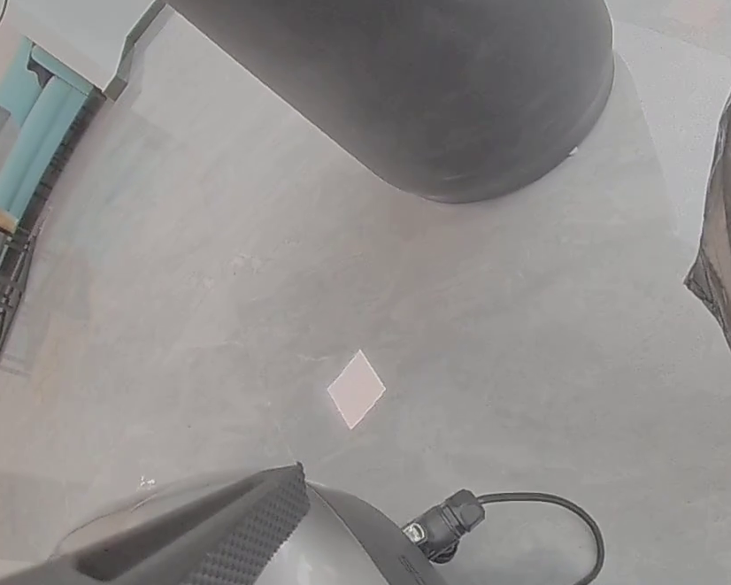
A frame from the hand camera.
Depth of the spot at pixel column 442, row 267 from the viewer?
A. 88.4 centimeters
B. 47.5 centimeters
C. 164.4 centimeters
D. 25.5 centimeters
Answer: B
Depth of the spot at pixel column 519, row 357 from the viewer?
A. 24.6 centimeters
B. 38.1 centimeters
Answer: B
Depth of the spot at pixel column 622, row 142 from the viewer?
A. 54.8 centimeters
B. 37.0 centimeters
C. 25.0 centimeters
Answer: B
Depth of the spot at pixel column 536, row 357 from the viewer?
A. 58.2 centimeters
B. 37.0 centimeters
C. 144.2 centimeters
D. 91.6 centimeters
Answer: B
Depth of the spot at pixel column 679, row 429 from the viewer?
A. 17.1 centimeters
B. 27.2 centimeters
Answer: B
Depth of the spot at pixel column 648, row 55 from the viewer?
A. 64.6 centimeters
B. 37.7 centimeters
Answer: B
